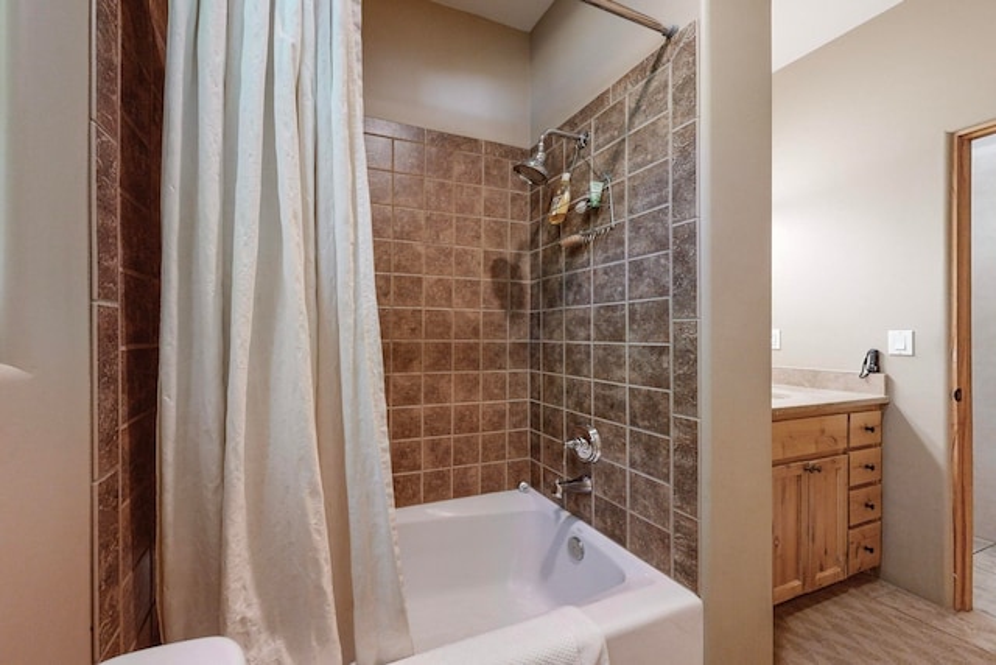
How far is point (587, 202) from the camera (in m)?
1.533
